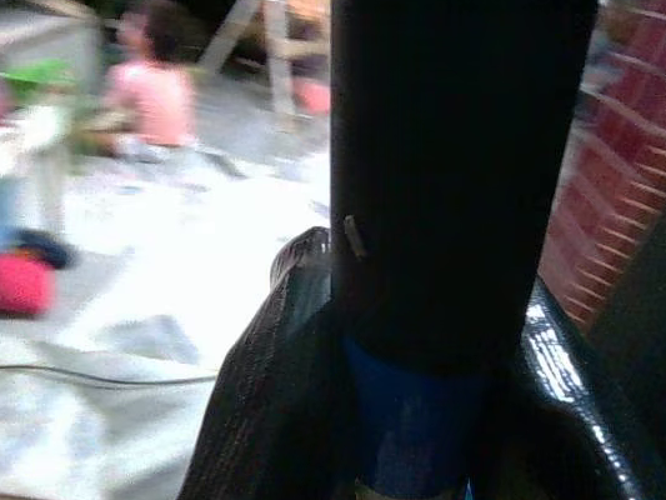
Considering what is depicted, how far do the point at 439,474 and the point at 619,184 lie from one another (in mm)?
556

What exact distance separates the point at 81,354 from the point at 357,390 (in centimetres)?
110.8

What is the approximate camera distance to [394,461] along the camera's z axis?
0.068 meters

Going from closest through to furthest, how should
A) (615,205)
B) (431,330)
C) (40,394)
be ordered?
1. (431,330)
2. (615,205)
3. (40,394)

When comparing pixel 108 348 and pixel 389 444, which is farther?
pixel 108 348

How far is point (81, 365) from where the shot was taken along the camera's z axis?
3.332 ft

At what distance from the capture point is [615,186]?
534 mm

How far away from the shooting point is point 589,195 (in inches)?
22.92

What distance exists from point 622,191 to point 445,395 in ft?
1.807

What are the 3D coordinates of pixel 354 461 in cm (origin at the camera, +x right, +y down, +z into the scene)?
(0.3, 2.8, 6.8)

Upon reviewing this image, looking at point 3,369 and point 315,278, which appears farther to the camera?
point 3,369

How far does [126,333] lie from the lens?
1.100 meters

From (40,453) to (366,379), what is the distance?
1006 mm

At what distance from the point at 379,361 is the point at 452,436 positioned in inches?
0.59

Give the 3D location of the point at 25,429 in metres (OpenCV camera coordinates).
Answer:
(-0.525, 0.306, 0.904)

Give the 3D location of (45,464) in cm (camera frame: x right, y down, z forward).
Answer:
(-47.1, 35.1, 87.0)

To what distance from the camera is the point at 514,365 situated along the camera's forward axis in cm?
6.1

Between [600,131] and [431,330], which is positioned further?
[600,131]

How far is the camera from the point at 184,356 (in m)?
1.078

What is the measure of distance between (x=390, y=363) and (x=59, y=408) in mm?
1046

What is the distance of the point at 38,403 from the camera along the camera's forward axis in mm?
943

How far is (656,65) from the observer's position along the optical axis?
0.497 metres

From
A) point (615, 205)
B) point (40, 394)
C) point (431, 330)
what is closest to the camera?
point (431, 330)
